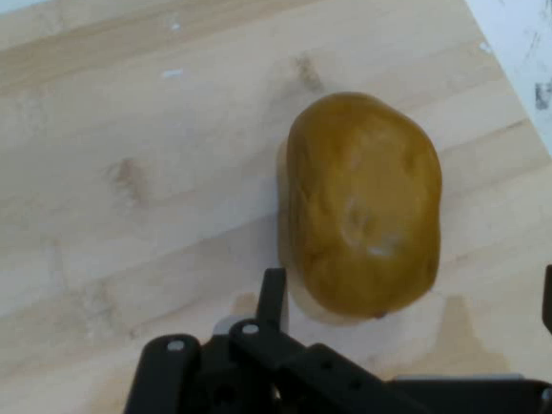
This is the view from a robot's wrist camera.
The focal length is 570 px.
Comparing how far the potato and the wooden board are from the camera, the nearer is the potato.
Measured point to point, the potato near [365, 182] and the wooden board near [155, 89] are twelve centimetres apart.
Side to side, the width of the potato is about six centimetres.
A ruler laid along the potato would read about nine centimetres.
